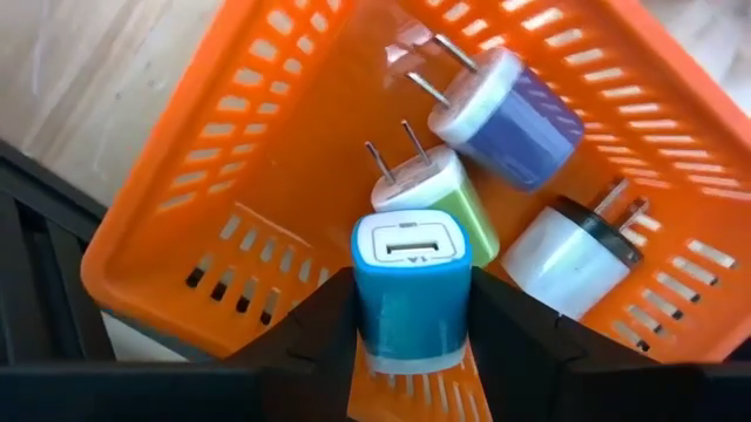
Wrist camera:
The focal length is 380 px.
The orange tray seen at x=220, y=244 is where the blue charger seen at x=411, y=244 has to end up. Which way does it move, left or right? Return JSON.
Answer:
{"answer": "left"}
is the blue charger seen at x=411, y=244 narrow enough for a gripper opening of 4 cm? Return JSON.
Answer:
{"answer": true}
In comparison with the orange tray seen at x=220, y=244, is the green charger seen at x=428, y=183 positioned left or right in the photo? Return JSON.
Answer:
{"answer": "right"}
